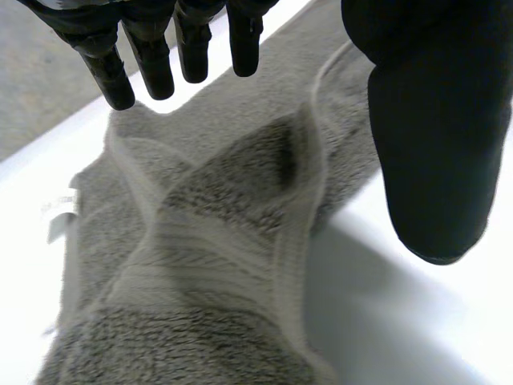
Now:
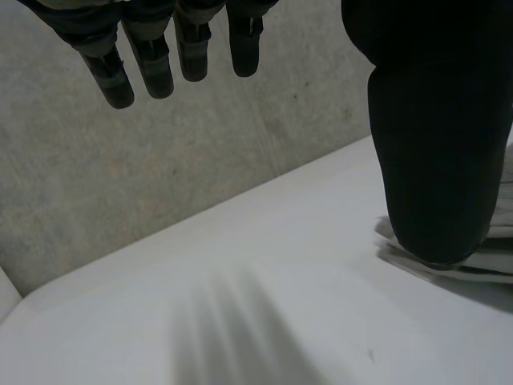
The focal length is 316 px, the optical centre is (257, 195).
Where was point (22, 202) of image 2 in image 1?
out of view
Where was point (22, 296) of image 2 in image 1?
out of view
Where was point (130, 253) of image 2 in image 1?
[27, 153]
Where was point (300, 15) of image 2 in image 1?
out of view
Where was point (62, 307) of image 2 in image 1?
out of view
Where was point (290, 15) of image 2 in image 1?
out of view
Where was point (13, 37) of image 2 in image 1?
out of view
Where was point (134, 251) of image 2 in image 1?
[30, 150]
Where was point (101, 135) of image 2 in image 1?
out of view
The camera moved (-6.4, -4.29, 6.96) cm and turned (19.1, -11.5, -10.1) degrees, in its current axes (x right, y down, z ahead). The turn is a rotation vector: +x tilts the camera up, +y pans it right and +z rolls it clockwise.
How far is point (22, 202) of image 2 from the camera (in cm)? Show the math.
Same point in image 1: out of view, so can't triangulate
Depth by eye ≈ 57.4 cm
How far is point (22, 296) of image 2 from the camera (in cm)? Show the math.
Same point in image 1: out of view, so can't triangulate
Depth by eye ≈ 59.9 cm
